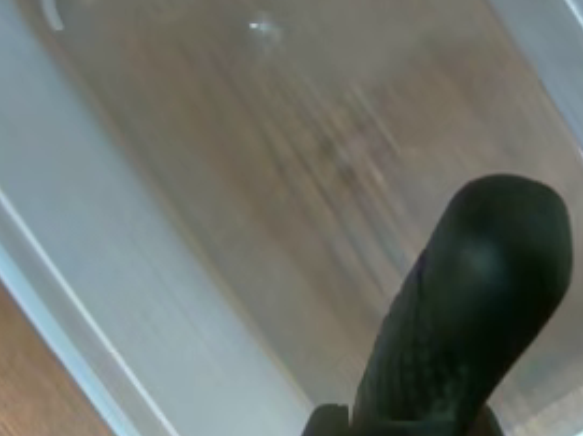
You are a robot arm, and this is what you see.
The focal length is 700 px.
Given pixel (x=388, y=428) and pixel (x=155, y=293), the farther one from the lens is pixel (x=155, y=293).
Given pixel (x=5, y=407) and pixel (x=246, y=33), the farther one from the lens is pixel (x=5, y=407).
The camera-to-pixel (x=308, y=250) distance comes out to 11.9in.
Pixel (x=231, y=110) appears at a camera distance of 11.8in.
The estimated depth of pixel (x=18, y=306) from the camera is 13.0in.
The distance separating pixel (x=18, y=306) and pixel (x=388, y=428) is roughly 11.3in.
